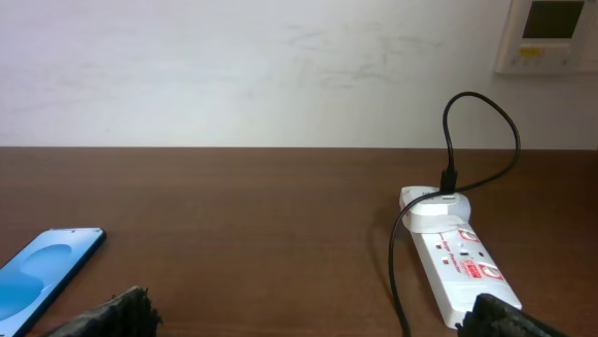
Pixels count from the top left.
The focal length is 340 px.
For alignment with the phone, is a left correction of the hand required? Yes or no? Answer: yes
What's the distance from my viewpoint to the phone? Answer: 31.6 centimetres
